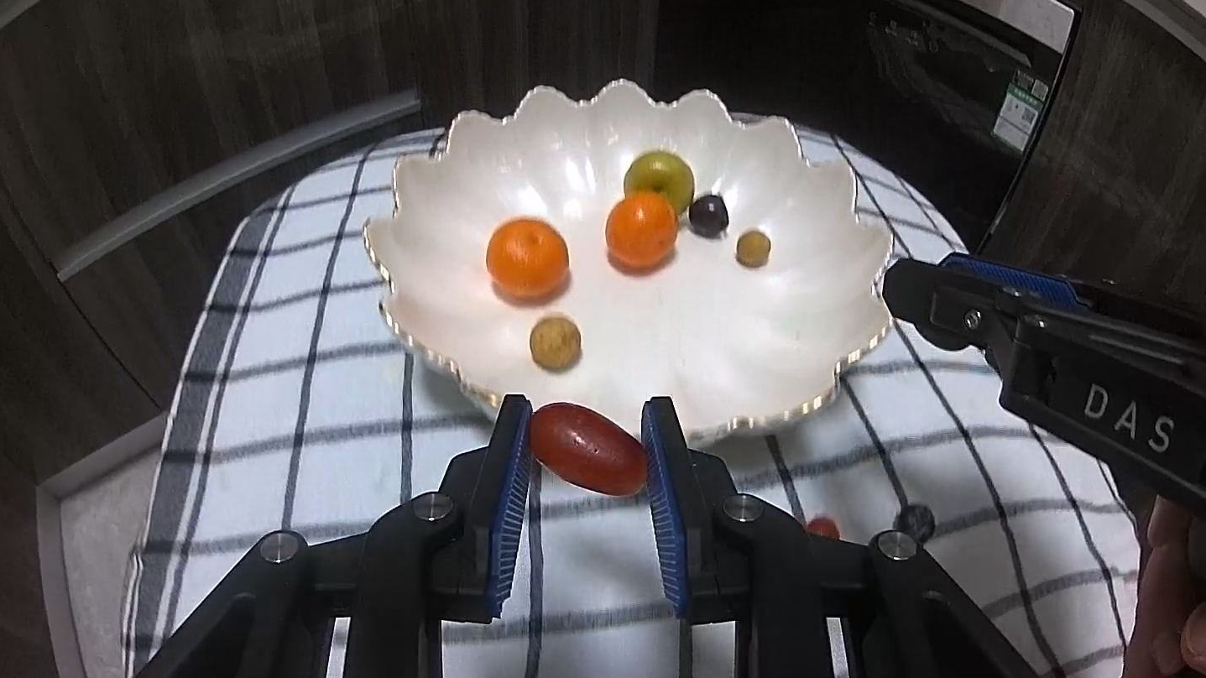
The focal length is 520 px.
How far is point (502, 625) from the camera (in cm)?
17.4
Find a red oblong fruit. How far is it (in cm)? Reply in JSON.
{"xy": [587, 449], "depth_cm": 10.7}
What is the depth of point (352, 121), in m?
0.608
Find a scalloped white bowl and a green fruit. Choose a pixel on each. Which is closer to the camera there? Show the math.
Scalloped white bowl: pixel (803, 315), depth ≈ 27.8 cm
Green fruit: pixel (658, 180), depth ≈ 32.1 cm
Depths: 27.8 < 32.1
Closer: scalloped white bowl
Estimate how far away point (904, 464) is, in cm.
22.1
